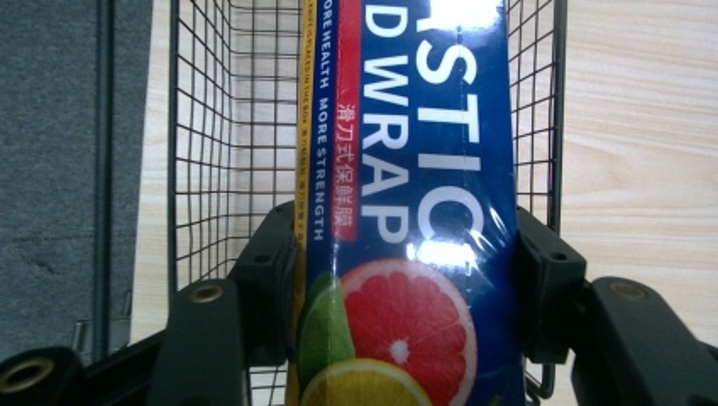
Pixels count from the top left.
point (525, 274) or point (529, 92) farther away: Point (529, 92)
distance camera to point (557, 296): 7.2 cm
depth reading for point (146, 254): 20.4 cm
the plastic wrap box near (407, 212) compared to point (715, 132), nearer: The plastic wrap box near (407, 212)
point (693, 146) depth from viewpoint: 23.2 cm
